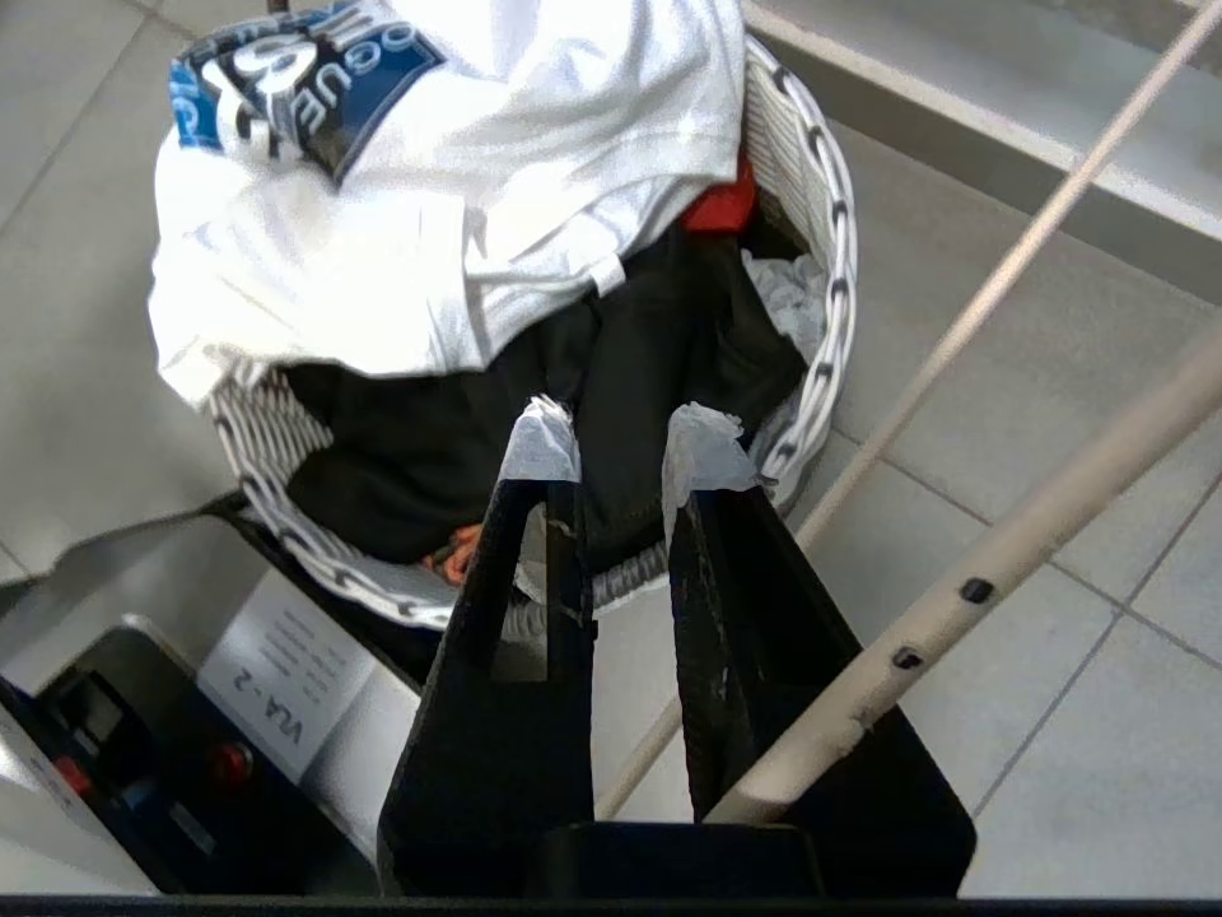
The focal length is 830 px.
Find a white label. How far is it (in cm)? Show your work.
Position in the image: (289, 688)
Opposite edges: (238, 726), (332, 622)
Size in the image = sqrt((332 - 238)^2 + (726 - 622)^2) = 140 px
Physical size ≈ 9.4 cm
Depth = focal length * physical size / size in the image = 830 * 9.4 / 140 = 55.7 cm
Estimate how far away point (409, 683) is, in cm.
50.6
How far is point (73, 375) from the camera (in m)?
0.940
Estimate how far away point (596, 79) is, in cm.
36.6
